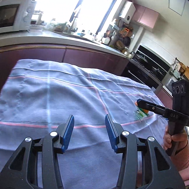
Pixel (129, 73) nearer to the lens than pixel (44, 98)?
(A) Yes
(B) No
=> B
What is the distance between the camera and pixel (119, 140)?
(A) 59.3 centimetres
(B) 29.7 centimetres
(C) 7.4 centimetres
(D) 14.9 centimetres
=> C
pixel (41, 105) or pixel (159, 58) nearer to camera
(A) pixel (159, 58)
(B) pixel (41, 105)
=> B
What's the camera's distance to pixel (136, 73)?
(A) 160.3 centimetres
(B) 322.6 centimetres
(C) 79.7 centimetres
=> A
